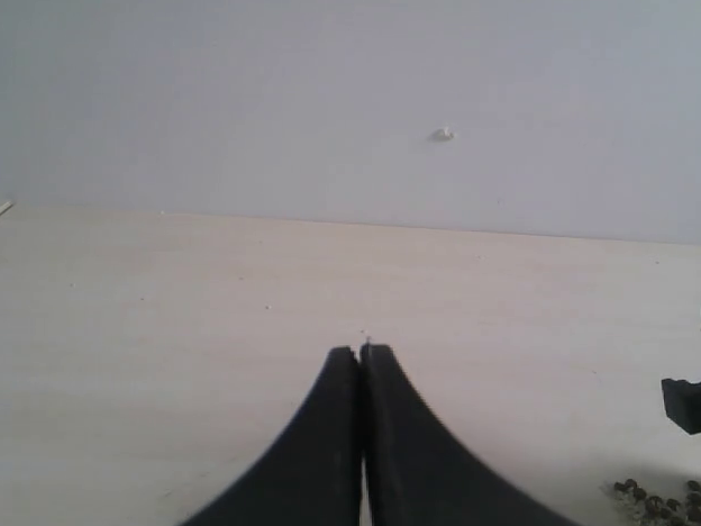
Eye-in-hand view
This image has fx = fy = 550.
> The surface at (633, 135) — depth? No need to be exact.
641 mm.
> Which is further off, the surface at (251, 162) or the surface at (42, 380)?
The surface at (251, 162).
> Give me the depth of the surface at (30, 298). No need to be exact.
515 mm.
